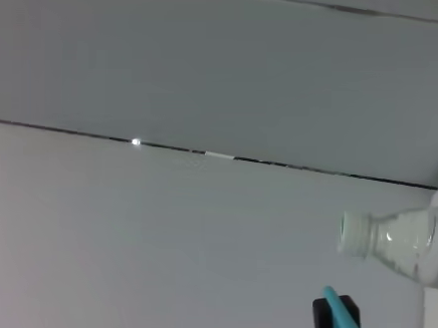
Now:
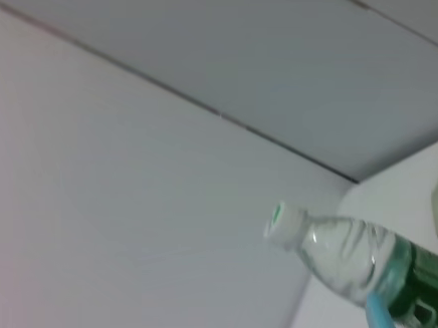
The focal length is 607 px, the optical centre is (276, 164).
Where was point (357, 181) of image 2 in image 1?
[436, 187]
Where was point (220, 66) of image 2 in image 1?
[268, 120]
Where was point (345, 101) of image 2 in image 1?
[393, 112]
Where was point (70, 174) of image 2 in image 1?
[167, 263]
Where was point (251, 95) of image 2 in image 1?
[306, 138]
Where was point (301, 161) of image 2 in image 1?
[377, 186]
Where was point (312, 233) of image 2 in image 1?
[385, 234]
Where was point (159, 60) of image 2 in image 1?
[213, 135]
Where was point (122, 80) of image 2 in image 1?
[188, 165]
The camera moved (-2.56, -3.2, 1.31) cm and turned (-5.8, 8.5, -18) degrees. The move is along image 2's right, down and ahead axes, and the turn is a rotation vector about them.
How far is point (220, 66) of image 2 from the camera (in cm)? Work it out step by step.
Same point in image 1: (268, 120)
Lens distortion: small
With the camera's turn undone = (268, 120) rotated by (5.8, -8.5, 18) degrees = (202, 43)
Disparity in y = 43 − 66 = -23 px
Pixels from centre = 43 − 164 = -121 px
Depth = (focal length × move down − pixels from centre × move ahead) / disparity = (607 × (-3.2) − (-121) × 1.31) / (-23) = (-1942.4 − (-158.51)) / (-23) = -1783.89 / (-23) = 77.6 cm
